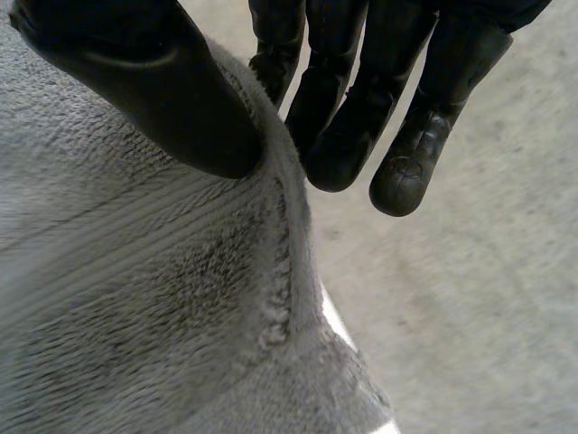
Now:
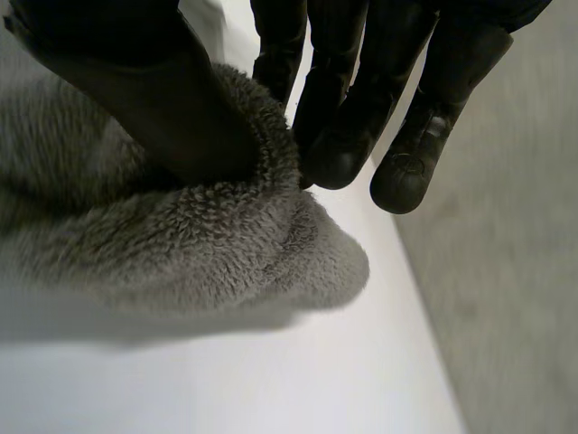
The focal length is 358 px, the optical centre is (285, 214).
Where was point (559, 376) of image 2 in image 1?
[403, 266]
